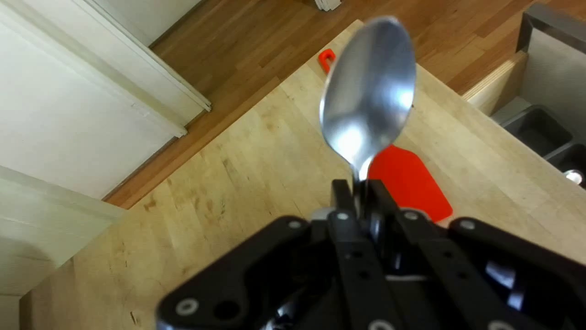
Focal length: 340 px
The range from the camera to the silver spoon at pixel column 368, row 86 is 145 millimetres.
From where the picture was taken, the spot at column 207, row 53 is about 2124 millimetres away.
In this photo, of the spot at column 67, row 18 and the spot at column 241, row 60, the one closer to the camera is the spot at column 67, row 18.
Along the depth axis, the spot at column 569, row 243 lies beyond the spot at column 368, row 78 by 118 millimetres.
